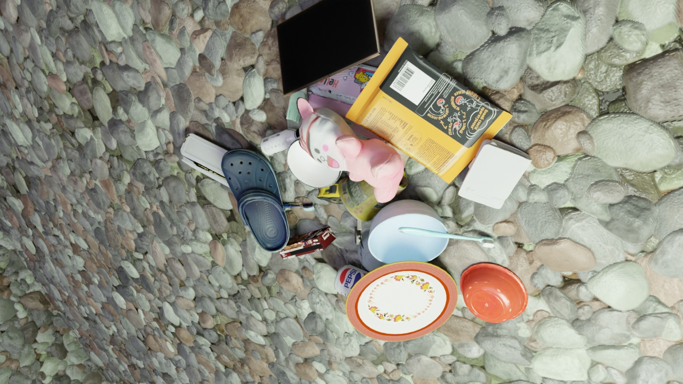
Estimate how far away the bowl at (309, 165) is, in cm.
97.5
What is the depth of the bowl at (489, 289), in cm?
92.9
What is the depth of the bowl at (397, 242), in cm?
92.8
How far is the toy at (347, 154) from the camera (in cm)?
84.4
